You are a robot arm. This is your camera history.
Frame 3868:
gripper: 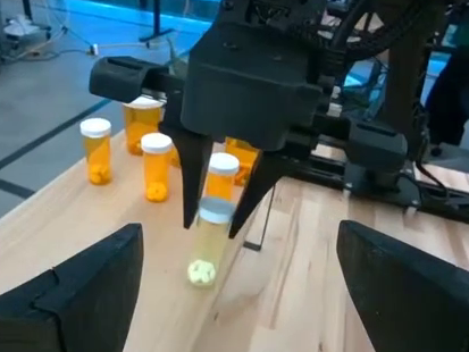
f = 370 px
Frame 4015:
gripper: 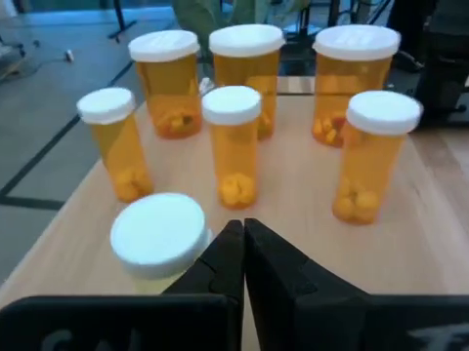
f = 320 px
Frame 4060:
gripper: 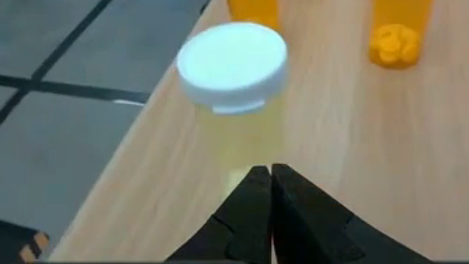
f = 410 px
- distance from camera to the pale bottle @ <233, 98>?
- 9.8 centimetres.
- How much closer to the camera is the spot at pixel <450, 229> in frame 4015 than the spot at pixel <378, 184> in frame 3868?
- 31.3 centimetres.
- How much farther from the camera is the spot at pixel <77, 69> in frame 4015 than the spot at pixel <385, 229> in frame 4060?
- 303.4 centimetres.
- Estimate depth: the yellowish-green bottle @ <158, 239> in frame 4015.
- 9.5 centimetres.
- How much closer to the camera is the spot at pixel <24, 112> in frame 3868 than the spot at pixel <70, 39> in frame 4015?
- 135.4 centimetres.
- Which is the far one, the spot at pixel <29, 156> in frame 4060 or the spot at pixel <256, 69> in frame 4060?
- The spot at pixel <29, 156> in frame 4060.
